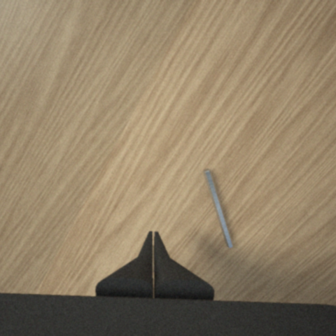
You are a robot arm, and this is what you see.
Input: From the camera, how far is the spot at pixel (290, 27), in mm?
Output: Looks like 123 millimeters.
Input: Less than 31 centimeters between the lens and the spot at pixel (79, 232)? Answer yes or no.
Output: yes
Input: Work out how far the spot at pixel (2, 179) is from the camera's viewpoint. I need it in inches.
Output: Roughly 5.5 inches from the viewpoint.
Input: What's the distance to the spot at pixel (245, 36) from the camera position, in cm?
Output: Maybe 12.2 centimeters.
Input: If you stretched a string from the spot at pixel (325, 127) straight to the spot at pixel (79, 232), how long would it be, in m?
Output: It comes to 0.189 meters.
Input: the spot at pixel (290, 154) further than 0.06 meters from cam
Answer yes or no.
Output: yes
